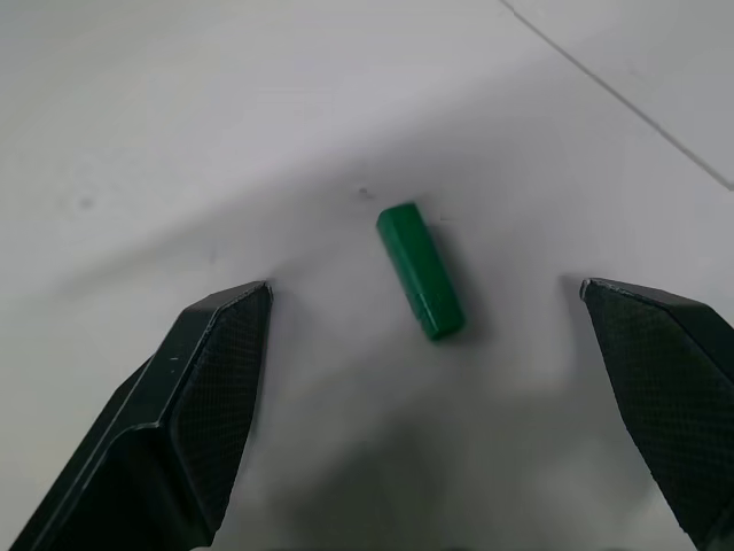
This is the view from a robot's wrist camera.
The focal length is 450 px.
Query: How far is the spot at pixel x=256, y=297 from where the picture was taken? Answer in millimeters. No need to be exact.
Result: approximately 92mm
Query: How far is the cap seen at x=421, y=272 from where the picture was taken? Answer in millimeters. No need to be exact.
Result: approximately 104mm
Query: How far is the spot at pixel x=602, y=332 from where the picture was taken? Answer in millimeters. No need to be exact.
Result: approximately 91mm
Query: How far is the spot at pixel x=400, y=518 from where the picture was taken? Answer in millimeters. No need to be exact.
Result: approximately 88mm
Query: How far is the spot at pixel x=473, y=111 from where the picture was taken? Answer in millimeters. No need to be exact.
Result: approximately 140mm
